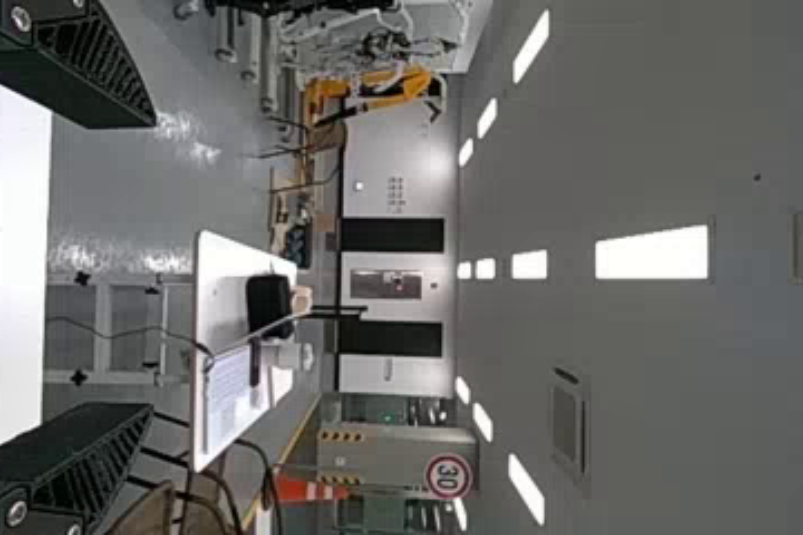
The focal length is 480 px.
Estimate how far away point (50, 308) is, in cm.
166.6
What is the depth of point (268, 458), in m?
5.168
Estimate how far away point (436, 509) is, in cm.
862.2
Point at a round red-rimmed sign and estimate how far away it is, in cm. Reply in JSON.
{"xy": [449, 473], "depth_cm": 467.8}
